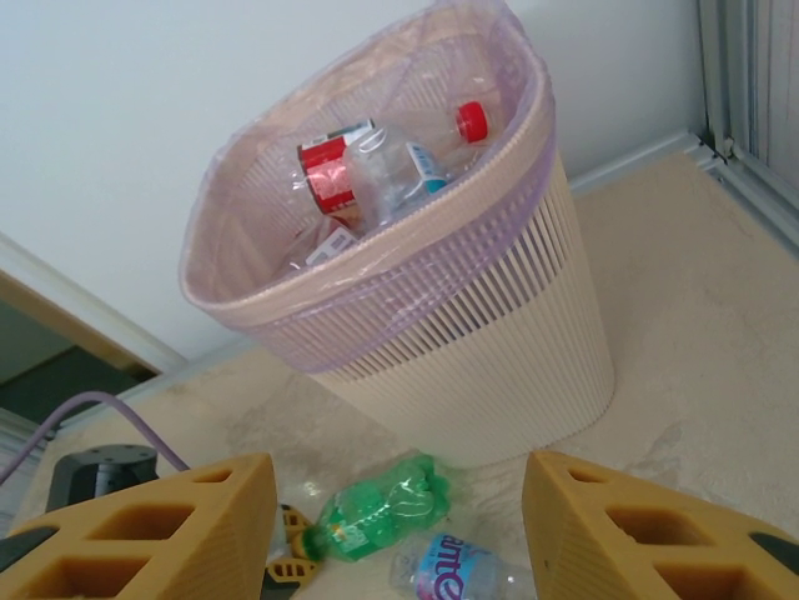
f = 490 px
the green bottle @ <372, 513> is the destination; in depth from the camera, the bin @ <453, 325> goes farther
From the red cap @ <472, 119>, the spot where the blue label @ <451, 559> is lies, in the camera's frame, 0.9 inches to the left, 13.3 inches down and 2.0 inches back.
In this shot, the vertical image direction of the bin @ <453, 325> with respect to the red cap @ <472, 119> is down.
